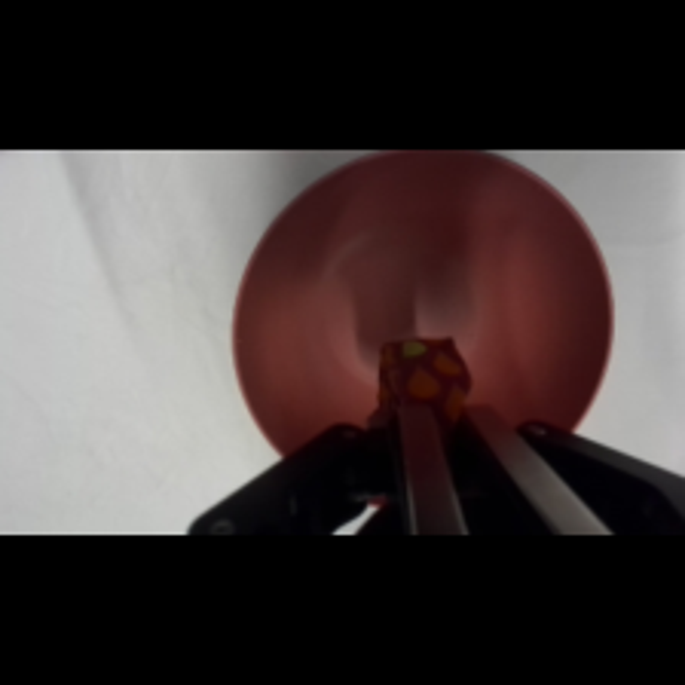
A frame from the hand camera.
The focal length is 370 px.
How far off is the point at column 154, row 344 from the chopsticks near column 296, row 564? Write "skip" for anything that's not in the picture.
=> skip
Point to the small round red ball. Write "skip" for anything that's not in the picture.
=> skip
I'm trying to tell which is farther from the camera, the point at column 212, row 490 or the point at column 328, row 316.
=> the point at column 212, row 490
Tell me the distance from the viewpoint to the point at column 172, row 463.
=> approx. 259 millimeters
